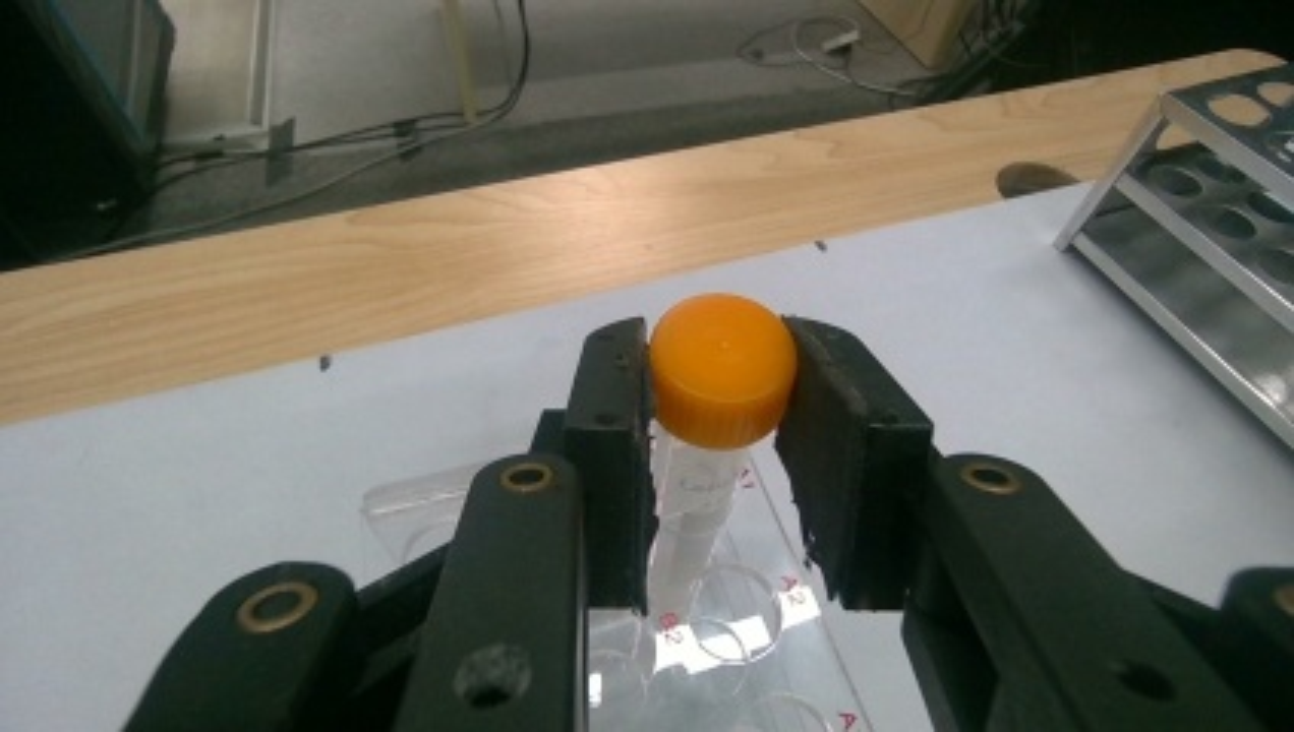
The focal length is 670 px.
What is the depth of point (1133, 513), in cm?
21.3
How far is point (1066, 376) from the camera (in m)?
0.24
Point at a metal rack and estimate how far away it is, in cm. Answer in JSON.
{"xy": [1179, 227], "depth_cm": 23.6}
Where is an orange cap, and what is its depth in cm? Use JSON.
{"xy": [721, 352], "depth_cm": 8.0}
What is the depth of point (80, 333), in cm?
26.1
